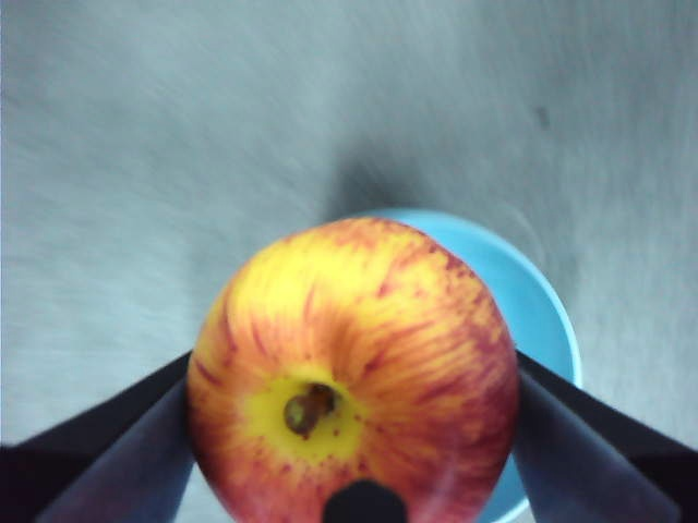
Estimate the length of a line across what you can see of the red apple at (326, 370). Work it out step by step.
Actual span ≈ 6.4 cm
Edges: (188, 370), (516, 370)
Apparent span = 516 − 188 = 328 px
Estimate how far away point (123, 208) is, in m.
0.227
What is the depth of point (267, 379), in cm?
8.7
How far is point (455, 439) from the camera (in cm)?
8.3
